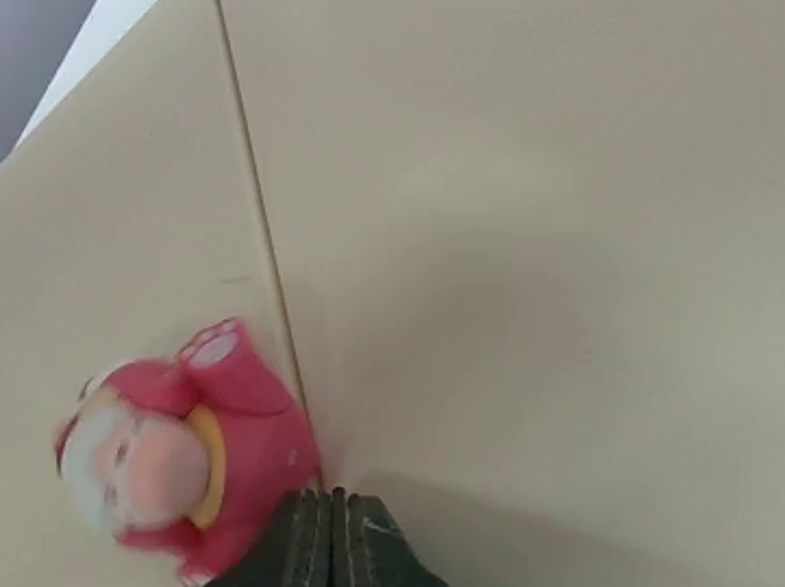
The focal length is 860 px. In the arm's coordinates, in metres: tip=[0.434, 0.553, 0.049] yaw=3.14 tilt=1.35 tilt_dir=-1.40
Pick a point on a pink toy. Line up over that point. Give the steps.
Pink toy: at (181, 453)
Going straight down, the gripper lands at: (361, 491)
Error right in the picture ≈ -0.016 m
Error up in the picture ≈ 0.002 m
Picture right, in the arm's axes = (cos(yaw), sin(yaw)) = (cos(3.14), sin(3.14)) = (-1.000, 0.002)
Picture up, in the arm's axes = (-sin(yaw), cos(yaw)) = (-0.002, -1.000)
Move = error right × picture right + error up × picture up = -0.016 × (-1.000, 0.002) + 0.002 × (-0.002, -1.000) = (0.016, -0.002) m
New position = tip + move = (0.434, 0.553) + (0.016, -0.002) = (0.450, 0.551) m
Distance to move = √(0.016² + (-0.002)²) = 0.016 m
Lined up before moving (within 0.02 m)? 0.016 < 0.02, so yes
